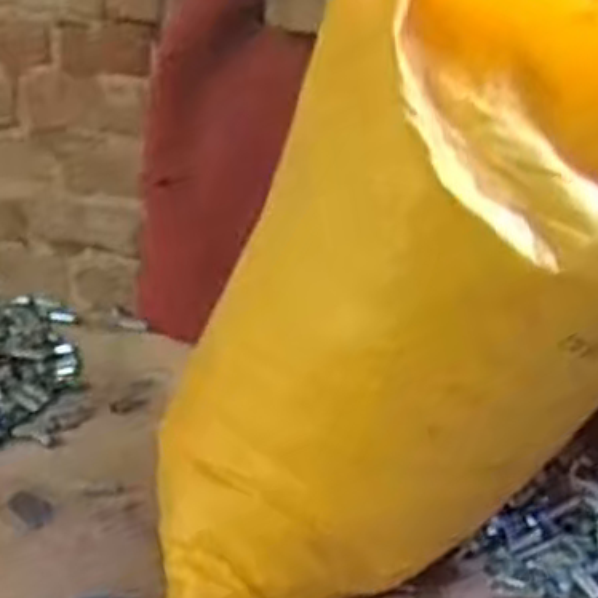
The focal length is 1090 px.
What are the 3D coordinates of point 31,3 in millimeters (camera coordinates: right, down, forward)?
(-277, -305, 1166)

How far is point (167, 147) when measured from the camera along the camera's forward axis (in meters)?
1.12

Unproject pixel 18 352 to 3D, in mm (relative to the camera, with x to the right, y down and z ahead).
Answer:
(-297, 58, 1170)

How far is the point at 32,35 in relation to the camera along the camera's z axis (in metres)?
1.18

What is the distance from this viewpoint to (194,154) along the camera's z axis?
110.8cm

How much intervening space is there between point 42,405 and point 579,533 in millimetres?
538

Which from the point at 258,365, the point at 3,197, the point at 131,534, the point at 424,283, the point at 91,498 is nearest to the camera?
the point at 424,283

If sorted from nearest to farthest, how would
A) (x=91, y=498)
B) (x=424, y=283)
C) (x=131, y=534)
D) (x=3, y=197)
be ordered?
(x=424, y=283) < (x=131, y=534) < (x=91, y=498) < (x=3, y=197)

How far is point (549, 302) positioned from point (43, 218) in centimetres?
70.1

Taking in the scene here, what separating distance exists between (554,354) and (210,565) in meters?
0.28

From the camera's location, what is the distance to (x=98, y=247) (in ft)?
3.98

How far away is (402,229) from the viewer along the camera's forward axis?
704 millimetres

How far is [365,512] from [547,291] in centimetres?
20.3

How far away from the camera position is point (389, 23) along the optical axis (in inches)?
29.00

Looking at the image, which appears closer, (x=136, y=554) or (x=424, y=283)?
(x=424, y=283)

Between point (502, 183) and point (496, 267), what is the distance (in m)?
0.06

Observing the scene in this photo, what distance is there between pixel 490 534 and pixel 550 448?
0.11 meters

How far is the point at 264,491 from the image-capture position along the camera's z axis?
0.77 meters

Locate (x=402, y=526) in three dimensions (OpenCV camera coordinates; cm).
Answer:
(7.4, 16.4, 77.8)

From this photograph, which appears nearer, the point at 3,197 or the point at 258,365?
the point at 258,365

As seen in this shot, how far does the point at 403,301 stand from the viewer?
708 millimetres

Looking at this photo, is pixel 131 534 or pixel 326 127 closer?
pixel 326 127

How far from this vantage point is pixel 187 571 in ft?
2.52
